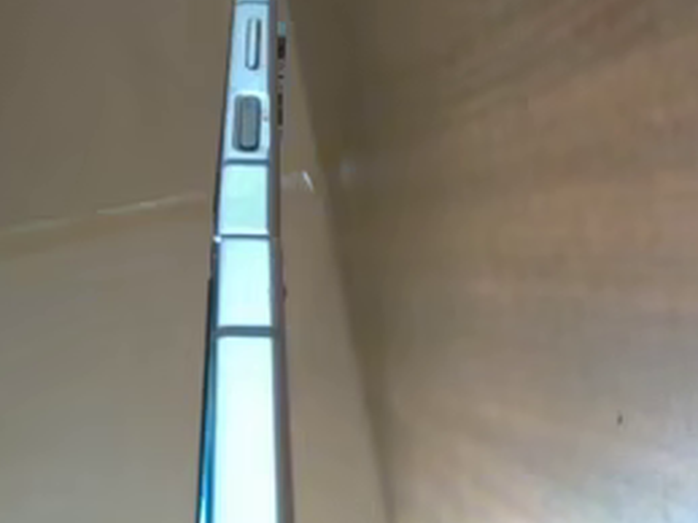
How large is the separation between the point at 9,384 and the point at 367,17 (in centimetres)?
47.3

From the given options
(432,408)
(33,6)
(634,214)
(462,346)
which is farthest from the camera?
(33,6)

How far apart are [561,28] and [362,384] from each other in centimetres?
52.8

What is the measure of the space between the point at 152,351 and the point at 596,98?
56.2 centimetres

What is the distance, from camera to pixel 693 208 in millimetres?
331

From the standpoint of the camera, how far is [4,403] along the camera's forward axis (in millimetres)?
803

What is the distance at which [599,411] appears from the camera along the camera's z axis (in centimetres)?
42.2

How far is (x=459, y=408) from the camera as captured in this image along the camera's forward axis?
0.61 meters

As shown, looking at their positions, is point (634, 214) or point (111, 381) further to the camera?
point (111, 381)

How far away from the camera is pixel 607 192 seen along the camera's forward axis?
0.38m

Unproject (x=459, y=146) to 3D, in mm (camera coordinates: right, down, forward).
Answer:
(64, -68, 532)

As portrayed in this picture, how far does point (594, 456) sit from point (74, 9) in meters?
0.63

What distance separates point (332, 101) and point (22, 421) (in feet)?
1.37

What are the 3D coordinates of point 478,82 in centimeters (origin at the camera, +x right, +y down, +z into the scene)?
(6.9, -9.8, 48.7)

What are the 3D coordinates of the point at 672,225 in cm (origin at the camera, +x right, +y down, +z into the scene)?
(12.1, -1.4, 34.5)

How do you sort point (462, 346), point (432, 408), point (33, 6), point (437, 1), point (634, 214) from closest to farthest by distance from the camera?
point (634, 214), point (437, 1), point (462, 346), point (432, 408), point (33, 6)

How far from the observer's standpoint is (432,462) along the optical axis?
69.4 centimetres

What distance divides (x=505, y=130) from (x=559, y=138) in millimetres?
55

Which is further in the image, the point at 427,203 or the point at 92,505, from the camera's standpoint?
the point at 92,505

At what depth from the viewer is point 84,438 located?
0.82 m

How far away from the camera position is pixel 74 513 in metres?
0.82

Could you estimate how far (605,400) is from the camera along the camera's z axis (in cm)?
41.7

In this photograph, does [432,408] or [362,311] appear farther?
[362,311]
